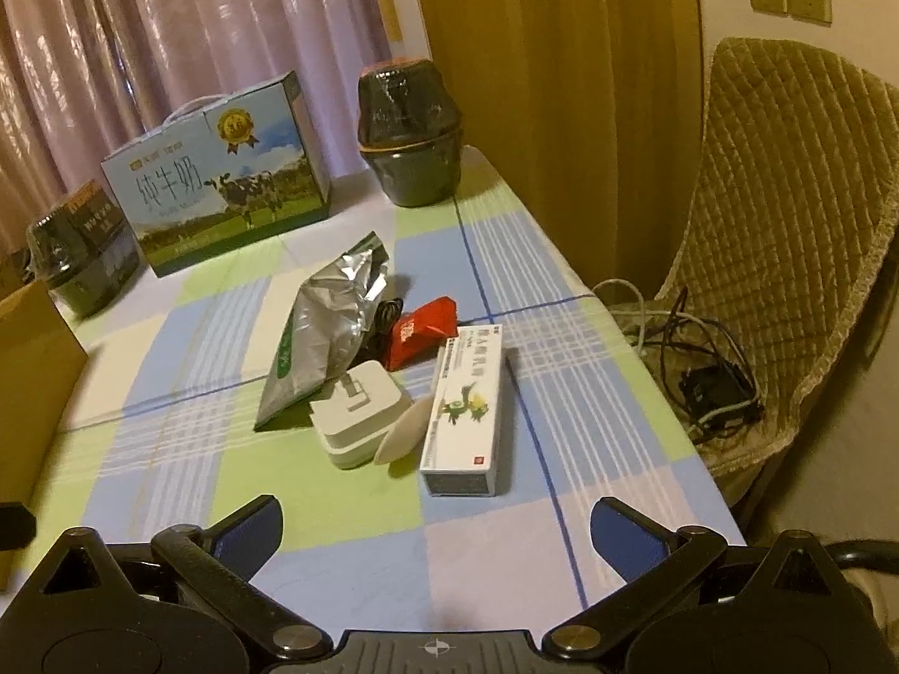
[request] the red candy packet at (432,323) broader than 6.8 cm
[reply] No
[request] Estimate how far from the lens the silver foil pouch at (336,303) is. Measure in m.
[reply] 0.380
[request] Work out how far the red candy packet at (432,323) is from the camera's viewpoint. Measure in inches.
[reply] 13.7
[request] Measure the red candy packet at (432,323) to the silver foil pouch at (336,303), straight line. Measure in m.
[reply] 0.087
